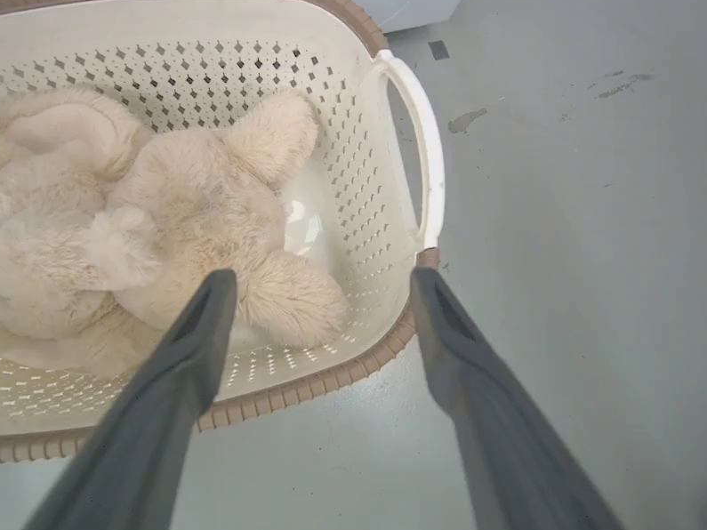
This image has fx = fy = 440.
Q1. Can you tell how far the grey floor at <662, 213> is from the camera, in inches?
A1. 17.3 inches

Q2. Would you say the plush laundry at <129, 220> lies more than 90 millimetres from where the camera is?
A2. yes

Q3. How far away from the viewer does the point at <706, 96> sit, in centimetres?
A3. 47.8 centimetres

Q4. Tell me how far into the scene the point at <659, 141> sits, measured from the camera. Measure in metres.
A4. 0.456 metres

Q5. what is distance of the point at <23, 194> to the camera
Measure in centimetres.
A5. 24.0 centimetres

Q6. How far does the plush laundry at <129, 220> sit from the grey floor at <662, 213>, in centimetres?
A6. 47.9 centimetres

